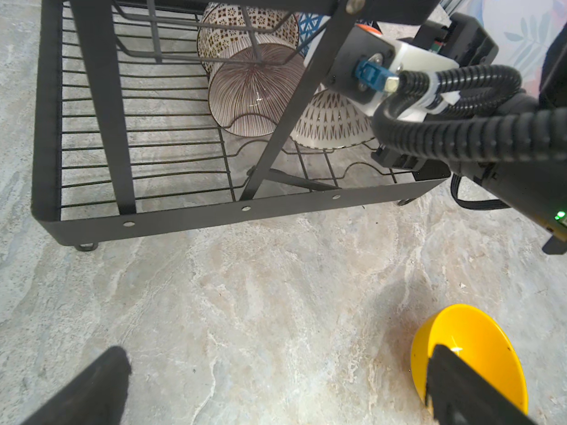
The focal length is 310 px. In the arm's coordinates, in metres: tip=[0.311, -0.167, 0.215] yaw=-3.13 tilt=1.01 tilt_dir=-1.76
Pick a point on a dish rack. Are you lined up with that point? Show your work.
Dish rack: pixel (104, 66)
Spot straight below the gripper: (203, 368)
Offset right in the image ≈ -0.069 m
Offset up in the image ≈ 0.092 m
Image right, in the arm's axes = (cos(yaw), sin(yaw)) = (cos(-3.13), sin(-3.13)) = (-1.000, -0.012)
Image up, in the arm's axes = (-sin(yaw), cos(yaw)) = (0.012, -1.000)
Move = offset right × image right + offset up × image up = -0.069 × (-1.000, -0.012) + 0.092 × (0.012, -1.000) = (0.070, -0.091) m
Goal = tip + move = (0.311, -0.167) + (0.070, -0.091) = (0.381, -0.258) m
Length of the move = √(0.070² + (-0.091)²) = 0.115 m
Lined up (within 0.02 m)? 0.115 ≥ 0.02, so no
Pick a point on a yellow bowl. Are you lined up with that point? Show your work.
Yellow bowl: pixel (461, 328)
Spot straight below the gripper: (203, 368)
Offset right in the image ≈ 0.255 m
Offset up in the image ≈ 0.031 m
Image right, in the arm's axes = (cos(yaw), sin(yaw)) = (cos(-3.13), sin(-3.13)) = (-1.000, -0.012)
Image up, in the arm's axes = (-sin(yaw), cos(yaw)) = (0.012, -1.000)
Move = offset right × image right + offset up × image up = 0.255 × (-1.000, -0.012) + 0.031 × (0.012, -1.000) = (-0.255, -0.034) m
Goal = tip + move = (0.311, -0.167) + (-0.255, -0.034) = (0.056, -0.201) m
Length of the move = √((-0.255)² + (-0.034)²) = 0.257 m
Lined up (within 0.02 m)? 0.257 ≥ 0.02, so no
